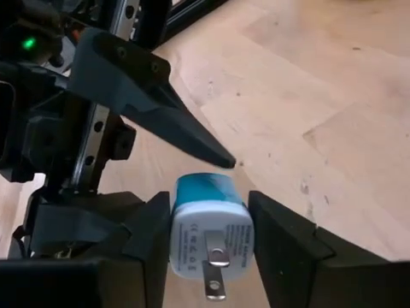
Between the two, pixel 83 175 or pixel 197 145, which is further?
pixel 83 175

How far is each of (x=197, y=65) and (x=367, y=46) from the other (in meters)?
0.175

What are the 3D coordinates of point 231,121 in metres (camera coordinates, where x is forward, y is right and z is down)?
(0.242, 0.022, -0.028)

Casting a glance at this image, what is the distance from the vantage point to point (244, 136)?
222mm

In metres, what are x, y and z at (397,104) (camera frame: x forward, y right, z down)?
(0.184, 0.120, -0.031)

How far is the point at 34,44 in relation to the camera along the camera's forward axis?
124mm

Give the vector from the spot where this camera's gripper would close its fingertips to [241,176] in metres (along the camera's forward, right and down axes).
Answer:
(0.088, 0.024, -0.004)

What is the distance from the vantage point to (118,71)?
4.42 inches

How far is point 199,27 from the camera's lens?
409mm

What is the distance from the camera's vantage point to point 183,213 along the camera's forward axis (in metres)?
0.088

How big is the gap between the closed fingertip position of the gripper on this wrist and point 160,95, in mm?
51

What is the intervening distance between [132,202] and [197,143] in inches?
2.50

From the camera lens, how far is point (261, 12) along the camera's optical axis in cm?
35.2

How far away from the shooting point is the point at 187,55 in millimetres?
364

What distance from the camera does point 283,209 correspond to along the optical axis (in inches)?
3.54

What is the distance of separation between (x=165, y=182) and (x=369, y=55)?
185 mm

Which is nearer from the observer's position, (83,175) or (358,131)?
(83,175)

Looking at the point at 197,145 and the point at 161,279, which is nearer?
the point at 161,279

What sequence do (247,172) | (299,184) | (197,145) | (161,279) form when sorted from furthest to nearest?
(247,172) → (299,184) → (197,145) → (161,279)

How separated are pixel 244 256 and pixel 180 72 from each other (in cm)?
28.8

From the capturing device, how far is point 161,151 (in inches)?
10.02

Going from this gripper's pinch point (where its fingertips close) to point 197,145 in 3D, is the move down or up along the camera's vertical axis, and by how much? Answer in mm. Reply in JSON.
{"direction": "up", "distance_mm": 23}

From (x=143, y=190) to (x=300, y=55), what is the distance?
0.184 metres

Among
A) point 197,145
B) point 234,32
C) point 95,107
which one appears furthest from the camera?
point 234,32

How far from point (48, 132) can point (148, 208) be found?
0.236 feet

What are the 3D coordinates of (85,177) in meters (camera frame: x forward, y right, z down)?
(0.143, -0.064, 0.013)

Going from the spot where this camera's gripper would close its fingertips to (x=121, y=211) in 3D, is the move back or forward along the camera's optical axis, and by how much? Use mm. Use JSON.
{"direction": "forward", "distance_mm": 22}
